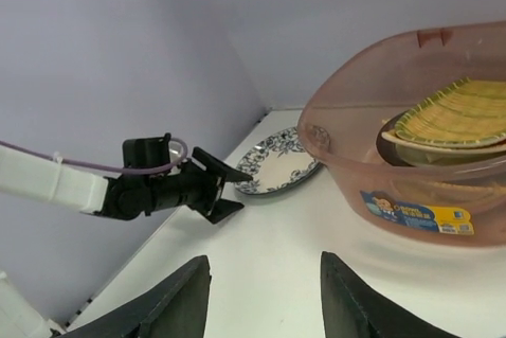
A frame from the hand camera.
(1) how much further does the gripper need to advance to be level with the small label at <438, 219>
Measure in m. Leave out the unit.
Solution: 0.225
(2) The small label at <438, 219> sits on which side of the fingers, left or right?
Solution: right
